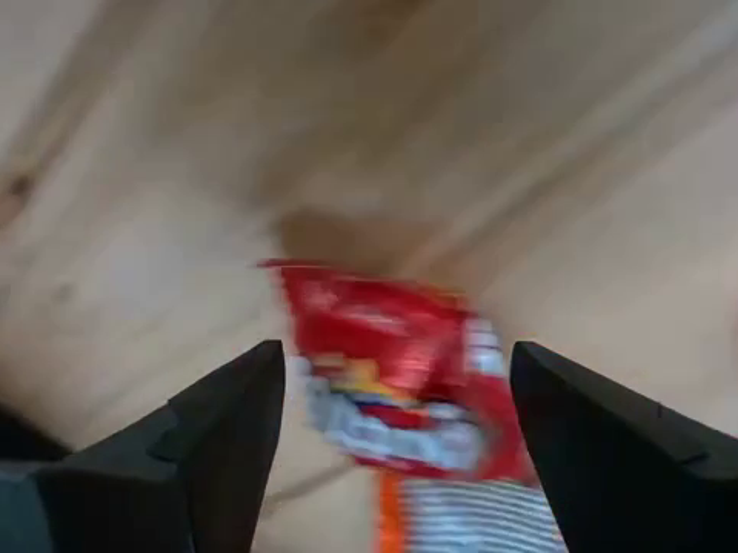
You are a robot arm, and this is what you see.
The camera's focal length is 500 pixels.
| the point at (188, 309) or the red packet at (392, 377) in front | the red packet at (392, 377) |
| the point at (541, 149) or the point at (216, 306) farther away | the point at (216, 306) |
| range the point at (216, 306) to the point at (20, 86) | 62 mm |
